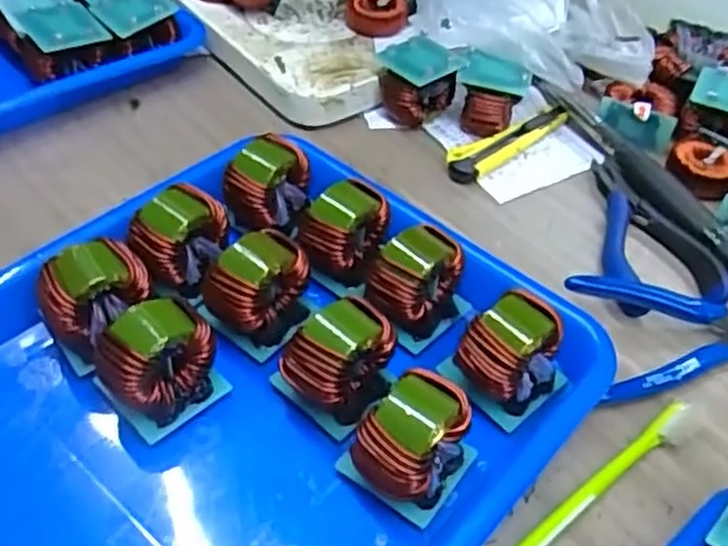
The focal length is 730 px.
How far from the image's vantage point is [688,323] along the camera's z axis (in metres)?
0.404

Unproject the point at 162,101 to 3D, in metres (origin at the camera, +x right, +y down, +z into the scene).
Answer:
(-0.141, -0.120, 0.513)

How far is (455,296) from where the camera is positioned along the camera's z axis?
1.253 feet

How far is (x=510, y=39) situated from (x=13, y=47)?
35.7cm

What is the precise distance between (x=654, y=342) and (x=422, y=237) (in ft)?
0.496

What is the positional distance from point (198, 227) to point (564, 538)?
0.222 m

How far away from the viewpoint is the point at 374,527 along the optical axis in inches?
12.00

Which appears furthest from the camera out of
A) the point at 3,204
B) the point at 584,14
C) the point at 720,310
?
the point at 584,14

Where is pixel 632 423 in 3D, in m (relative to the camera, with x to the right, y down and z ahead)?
(0.131, 0.074, 0.359)

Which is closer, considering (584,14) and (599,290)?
(599,290)

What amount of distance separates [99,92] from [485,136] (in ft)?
0.873

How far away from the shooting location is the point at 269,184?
0.389 meters

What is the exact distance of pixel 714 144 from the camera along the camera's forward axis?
0.491 metres

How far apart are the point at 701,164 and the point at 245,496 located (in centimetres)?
35.1

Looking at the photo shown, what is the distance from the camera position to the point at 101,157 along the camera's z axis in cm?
47.0

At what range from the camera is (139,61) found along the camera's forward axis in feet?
1.633

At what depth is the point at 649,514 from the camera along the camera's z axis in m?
0.324

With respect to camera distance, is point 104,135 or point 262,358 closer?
point 262,358

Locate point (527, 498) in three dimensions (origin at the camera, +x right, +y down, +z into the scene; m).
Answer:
(0.072, 0.099, 0.323)

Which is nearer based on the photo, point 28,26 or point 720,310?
point 720,310

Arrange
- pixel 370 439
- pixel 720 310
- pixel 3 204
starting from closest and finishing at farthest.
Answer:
pixel 370 439
pixel 720 310
pixel 3 204

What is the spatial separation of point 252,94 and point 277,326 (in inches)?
8.67

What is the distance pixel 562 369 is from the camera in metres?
0.352
